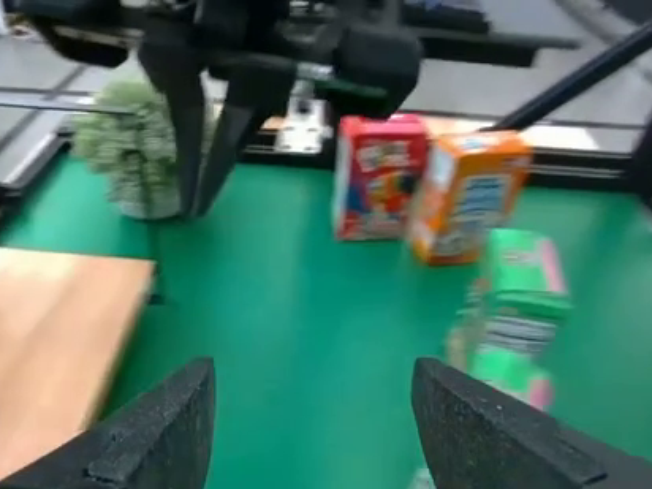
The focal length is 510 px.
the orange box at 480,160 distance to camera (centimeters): 44
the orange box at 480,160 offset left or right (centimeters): right 17
